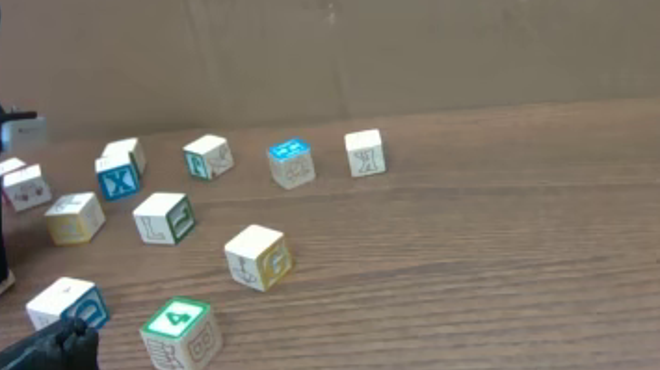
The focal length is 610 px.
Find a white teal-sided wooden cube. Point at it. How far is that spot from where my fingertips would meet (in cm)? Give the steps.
Where the fingertips would meet: pixel (411, 354), depth ~ 9.5 cm
White teal-sided wooden cube: pixel (181, 331), depth ~ 33.5 cm
Ahead = object depth - fingertip depth = 33.5 - 9.5 = 24.0 cm
Right of the fingertips ~ -12.9 cm
Down from the fingertips ~ 7.6 cm
Straight-line distance = sqrt(ahead**2 + right**2 + down**2) = sqrt(24.0**2 + (-12.9)**2 + 7.6**2) = 28.3 cm
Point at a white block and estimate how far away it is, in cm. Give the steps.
Pixel: (259, 257)
Edges: (234, 277), (284, 235)
Size in the image = sqrt((284 - 234)**2 + (277 - 235)**2) = 65 px
Actual size ~ 4.5 cm
Depth = focal length * actual size / size in the image = 610 * 4.5 / 65 = 42.2 cm
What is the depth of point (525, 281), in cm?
38.2
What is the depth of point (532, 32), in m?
0.60
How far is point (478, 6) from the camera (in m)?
0.59
